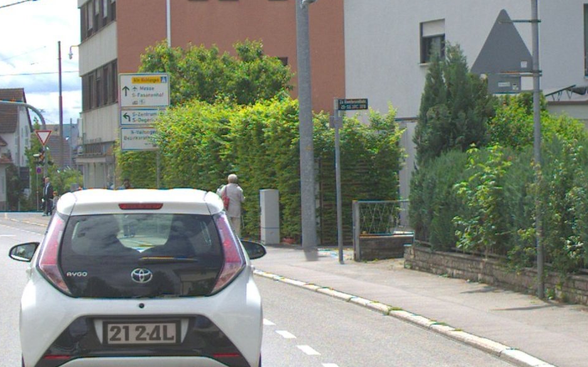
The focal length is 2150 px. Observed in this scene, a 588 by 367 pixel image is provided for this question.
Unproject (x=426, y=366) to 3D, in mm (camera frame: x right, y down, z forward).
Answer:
(1106, 1518, 17907)

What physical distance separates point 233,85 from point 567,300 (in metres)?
42.1

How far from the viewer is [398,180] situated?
4506 cm

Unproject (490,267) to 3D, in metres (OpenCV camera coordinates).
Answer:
(2.70, 1.15, 29.59)

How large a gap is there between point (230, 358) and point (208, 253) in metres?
0.68

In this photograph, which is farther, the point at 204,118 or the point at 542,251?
the point at 204,118

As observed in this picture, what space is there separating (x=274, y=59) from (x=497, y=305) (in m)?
44.8

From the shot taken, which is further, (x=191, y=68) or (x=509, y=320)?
(x=191, y=68)

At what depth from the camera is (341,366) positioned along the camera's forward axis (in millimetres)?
18014

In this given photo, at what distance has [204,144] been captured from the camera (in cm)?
5703

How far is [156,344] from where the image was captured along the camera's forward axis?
1356cm

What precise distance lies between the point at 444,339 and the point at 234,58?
4633 centimetres

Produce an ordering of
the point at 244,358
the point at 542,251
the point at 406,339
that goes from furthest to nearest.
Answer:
the point at 542,251
the point at 406,339
the point at 244,358

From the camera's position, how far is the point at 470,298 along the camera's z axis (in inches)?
1039

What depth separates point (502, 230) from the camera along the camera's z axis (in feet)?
91.7

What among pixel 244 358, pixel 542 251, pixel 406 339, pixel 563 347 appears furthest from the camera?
pixel 542 251

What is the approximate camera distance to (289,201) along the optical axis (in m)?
46.7

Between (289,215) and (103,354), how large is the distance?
3312 cm

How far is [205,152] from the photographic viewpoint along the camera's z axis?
187ft

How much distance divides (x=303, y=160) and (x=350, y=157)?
129cm

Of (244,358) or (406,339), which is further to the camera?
(406,339)

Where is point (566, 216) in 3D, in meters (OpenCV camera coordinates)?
(3.11, 0.37, 24.58)

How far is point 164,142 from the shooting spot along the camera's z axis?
63.2 metres
